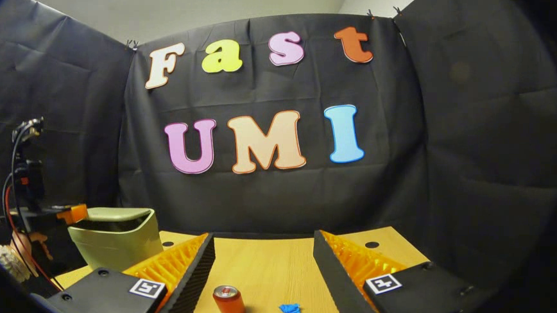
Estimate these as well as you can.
Input: Quick one: depth of pixel 366,86, in millimeters?
Output: Maybe 943 mm.
Input: How far is pixel 387,244 from me, looking through this camera, in millimeters?
Output: The depth is 650 mm.
Input: Which sits in front relative to the camera, pixel 224,112 or pixel 285,242?
Output: Pixel 285,242 is closer.
Input: what depth is pixel 375,128 at
Answer in millimeters.
Output: That's 907 mm.
